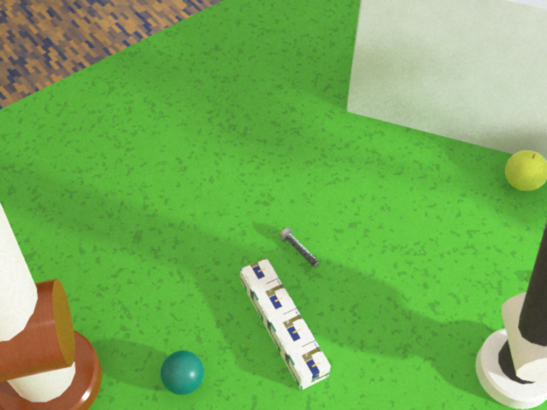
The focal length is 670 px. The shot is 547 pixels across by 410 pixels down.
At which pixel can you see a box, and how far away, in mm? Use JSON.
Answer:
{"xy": [285, 324], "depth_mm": 903}

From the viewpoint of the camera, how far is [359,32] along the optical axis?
1038 mm

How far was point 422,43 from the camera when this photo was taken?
3.324 feet

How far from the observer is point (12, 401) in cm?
84.4

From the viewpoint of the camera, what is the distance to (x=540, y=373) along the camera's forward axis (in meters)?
0.795

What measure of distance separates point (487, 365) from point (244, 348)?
1.064 feet

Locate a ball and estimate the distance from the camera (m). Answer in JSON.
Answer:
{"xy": [182, 372], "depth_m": 0.846}

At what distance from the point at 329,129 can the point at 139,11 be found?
175.2 cm

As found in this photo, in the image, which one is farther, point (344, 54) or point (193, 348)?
point (344, 54)

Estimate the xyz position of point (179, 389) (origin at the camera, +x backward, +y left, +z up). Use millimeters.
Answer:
(-850, 119, -235)

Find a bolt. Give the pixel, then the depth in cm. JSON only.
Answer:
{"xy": [297, 246], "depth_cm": 100.1}

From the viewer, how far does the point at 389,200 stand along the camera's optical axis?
1.071 meters

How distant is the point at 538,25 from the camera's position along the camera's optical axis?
923 mm

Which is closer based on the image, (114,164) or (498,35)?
(498,35)

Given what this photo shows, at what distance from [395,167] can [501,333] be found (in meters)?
0.332

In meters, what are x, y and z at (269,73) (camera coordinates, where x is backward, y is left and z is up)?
(-1.240, 0.007, 0.245)

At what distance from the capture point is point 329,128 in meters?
1.160

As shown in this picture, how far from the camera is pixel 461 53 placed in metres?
1.004

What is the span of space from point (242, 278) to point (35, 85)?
175.4 cm

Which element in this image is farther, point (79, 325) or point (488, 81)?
point (488, 81)
